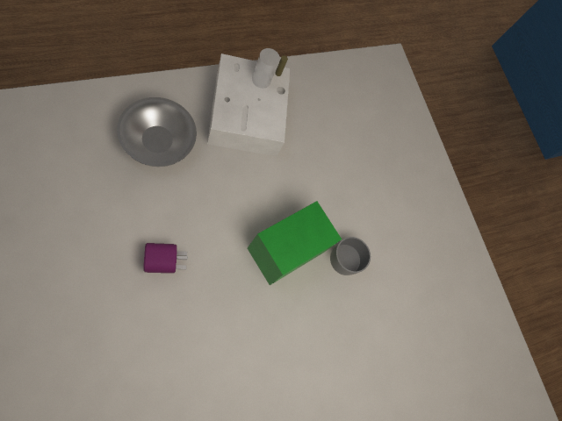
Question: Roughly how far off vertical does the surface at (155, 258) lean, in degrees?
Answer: 88

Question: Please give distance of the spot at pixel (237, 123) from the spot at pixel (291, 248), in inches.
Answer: 9.2

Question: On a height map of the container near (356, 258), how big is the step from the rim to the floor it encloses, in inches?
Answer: 1.4

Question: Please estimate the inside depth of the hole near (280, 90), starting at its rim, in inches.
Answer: 0.5

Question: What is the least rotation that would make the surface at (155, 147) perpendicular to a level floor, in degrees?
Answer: 89

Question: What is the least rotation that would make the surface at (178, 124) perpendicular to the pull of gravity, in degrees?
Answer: 36

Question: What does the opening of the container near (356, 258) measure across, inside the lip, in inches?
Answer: 2.2

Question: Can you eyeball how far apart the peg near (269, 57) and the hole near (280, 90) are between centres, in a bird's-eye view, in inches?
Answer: 1.5

